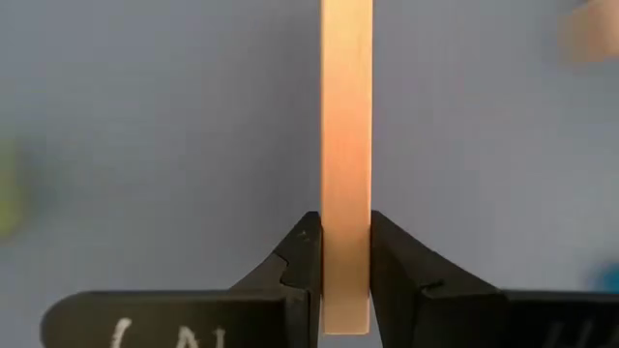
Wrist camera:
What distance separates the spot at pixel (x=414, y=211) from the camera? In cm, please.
About 15.4 centimeters.

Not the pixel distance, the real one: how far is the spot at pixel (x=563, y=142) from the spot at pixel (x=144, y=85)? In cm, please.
About 23.0 centimeters apart.

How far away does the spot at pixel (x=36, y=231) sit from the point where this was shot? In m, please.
0.100 meters, roughly.

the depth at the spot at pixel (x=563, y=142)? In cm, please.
I'd estimate 19.2 centimeters.

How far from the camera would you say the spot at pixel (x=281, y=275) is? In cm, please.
About 6.4 centimeters.

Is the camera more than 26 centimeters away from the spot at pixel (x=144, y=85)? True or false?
false

